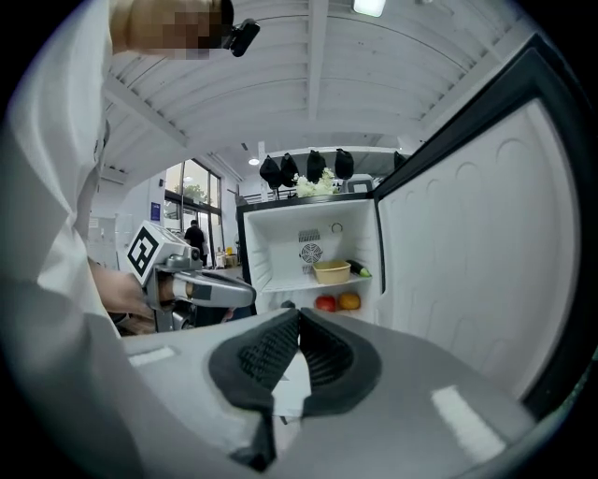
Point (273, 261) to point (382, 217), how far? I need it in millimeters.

445mm.

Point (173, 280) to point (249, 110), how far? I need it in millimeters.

2237mm.

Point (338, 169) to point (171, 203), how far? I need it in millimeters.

4909mm.

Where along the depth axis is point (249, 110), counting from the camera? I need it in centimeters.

143.7cm.

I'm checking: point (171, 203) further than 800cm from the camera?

No.

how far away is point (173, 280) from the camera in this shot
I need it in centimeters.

13.8cm.

